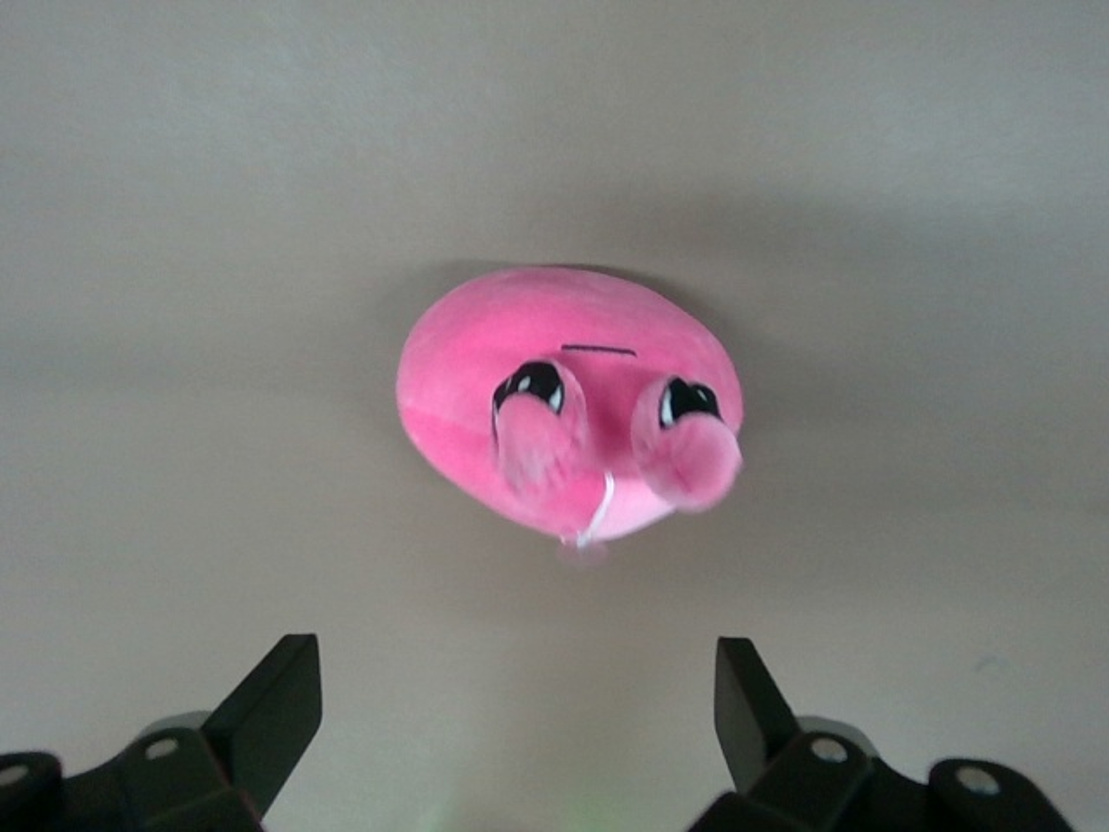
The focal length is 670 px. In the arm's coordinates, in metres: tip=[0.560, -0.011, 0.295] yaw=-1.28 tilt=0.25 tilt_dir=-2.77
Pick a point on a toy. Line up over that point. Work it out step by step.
Toy: at (574, 416)
Where the gripper would land: (528, 485)
Gap right in the image ≈ 0.020 m
Gap up in the image ≈ 0.024 m
Image right, in the arm's axes = (cos(yaw), sin(yaw)) = (cos(-1.28), sin(-1.28)) = (0.287, -0.958)
Image up, in the arm's axes = (-sin(yaw), cos(yaw)) = (0.958, 0.287)
Move = gap right · image right + gap up · image up = 0.020 · (0.287, -0.958) + 0.024 · (0.958, 0.287) = (0.029, -0.012) m
Goal = tip + move = (0.560, -0.011) + (0.029, -0.012) = (0.589, -0.023) m
Distance to move = √(0.029² + (-0.012)²) = 0.031 m
Lined up to begin with (within 0.02 m)? 0.031 ≥ 0.02, so no
